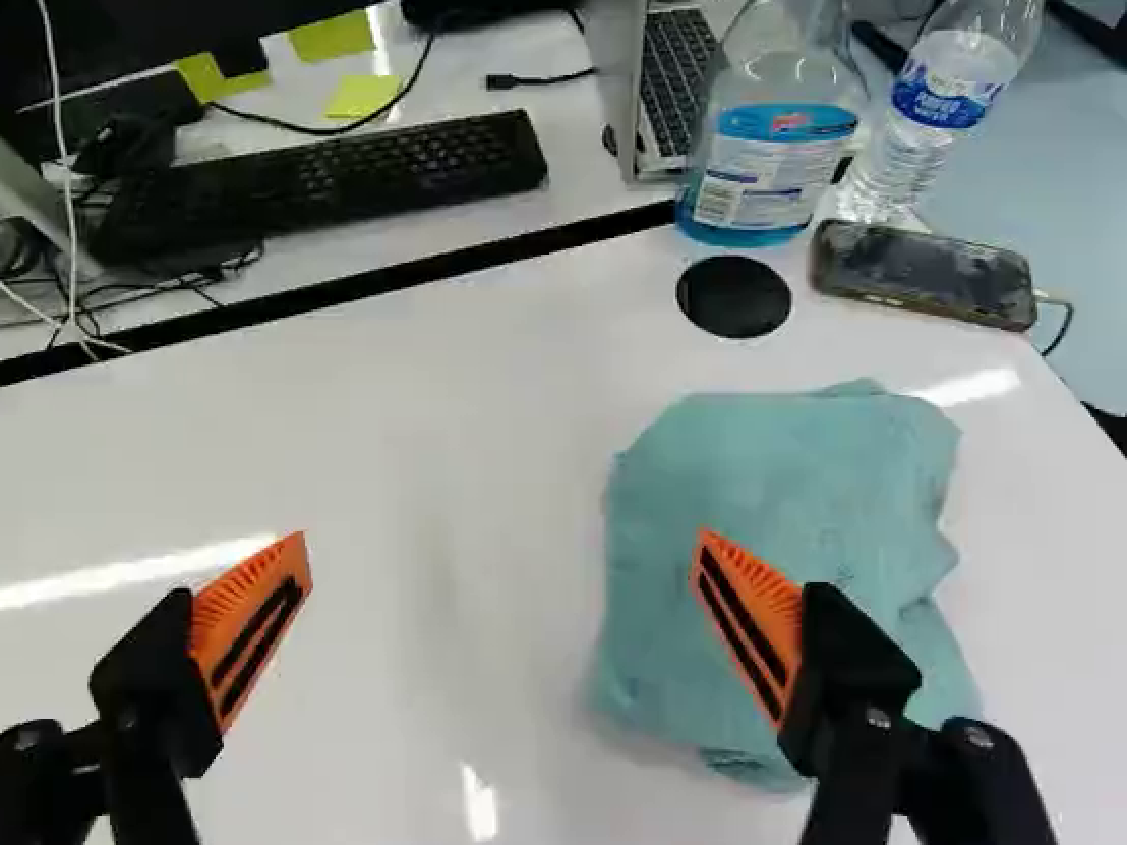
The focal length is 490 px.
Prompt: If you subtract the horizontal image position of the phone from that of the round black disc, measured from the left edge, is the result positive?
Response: No.

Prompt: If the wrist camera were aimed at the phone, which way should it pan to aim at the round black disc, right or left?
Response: Left.

